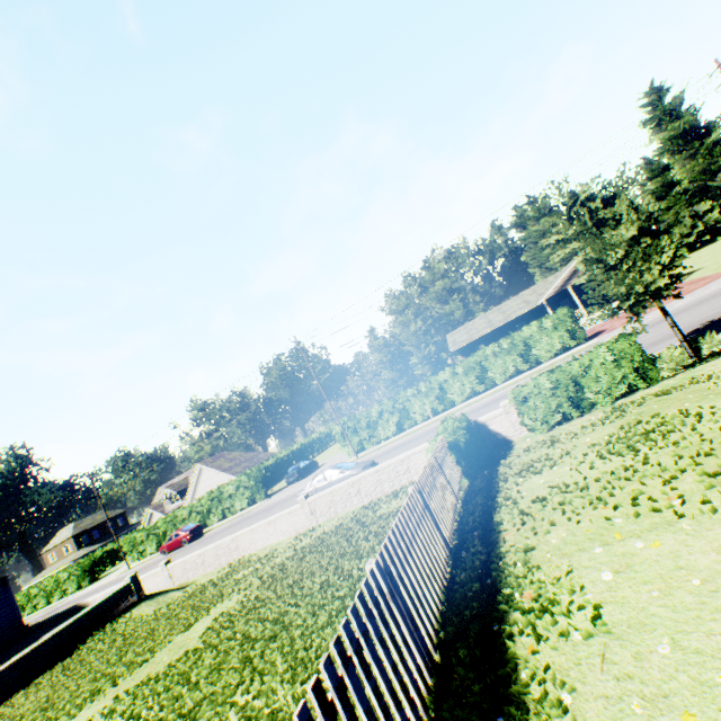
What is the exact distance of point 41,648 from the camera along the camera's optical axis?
44.9ft

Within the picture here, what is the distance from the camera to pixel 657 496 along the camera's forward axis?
4500 millimetres

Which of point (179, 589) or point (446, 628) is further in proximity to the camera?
point (179, 589)

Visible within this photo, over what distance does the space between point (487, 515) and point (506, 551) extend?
5.68ft

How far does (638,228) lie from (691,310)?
513 inches

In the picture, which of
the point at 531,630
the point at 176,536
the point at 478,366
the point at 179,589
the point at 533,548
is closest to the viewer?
the point at 531,630

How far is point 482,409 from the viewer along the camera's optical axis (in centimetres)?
2297

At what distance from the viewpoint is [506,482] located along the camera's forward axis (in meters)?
8.17

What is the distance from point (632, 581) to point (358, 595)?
2647mm

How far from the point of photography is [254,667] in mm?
5652

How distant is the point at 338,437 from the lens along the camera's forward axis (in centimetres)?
3341

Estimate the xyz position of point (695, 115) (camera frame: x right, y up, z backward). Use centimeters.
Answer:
(5962, 4358, -6412)

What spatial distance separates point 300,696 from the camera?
4391mm

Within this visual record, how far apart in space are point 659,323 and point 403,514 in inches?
879

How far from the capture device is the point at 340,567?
324 inches

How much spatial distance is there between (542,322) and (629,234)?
18.1 meters

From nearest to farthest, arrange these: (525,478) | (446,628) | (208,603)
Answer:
(446,628) → (525,478) → (208,603)

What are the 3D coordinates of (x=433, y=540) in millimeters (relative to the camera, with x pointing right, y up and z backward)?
(1124, -2780, -5578)

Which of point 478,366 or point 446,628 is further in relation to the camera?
point 478,366

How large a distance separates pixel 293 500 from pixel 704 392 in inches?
991

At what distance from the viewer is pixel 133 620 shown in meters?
15.2

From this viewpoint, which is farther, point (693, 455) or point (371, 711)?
point (693, 455)

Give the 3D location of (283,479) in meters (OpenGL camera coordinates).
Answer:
(-10.67, -16.43, -49.84)
